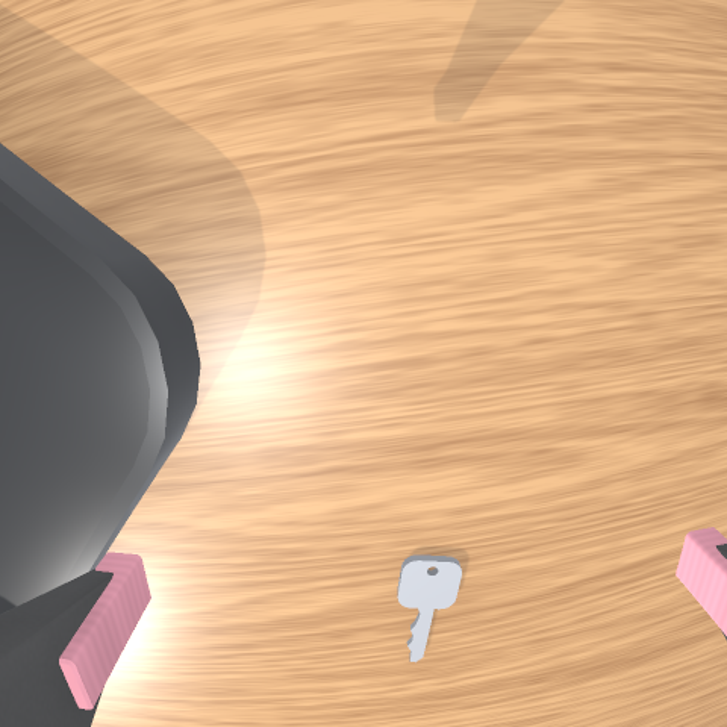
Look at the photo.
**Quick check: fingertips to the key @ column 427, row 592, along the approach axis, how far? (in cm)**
about 8 cm

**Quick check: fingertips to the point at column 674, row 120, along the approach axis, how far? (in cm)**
about 9 cm

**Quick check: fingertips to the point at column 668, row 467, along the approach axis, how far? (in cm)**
about 9 cm

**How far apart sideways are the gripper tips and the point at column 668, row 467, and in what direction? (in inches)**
4 in to the right

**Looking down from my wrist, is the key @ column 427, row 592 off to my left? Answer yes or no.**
no

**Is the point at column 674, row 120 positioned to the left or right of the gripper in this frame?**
right

